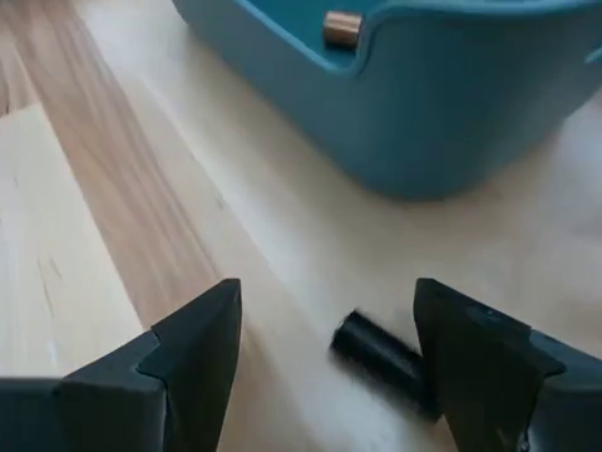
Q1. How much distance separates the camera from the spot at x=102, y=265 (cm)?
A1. About 13.3 cm

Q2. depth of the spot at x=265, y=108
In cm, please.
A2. About 17.3 cm

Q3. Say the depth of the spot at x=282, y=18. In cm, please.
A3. About 20.9 cm

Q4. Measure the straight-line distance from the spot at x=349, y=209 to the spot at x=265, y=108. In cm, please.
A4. About 6.2 cm

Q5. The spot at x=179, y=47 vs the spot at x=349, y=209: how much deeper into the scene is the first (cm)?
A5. About 5.3 cm

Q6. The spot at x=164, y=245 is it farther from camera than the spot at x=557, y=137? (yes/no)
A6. No

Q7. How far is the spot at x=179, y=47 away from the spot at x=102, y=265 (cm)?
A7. About 12.1 cm

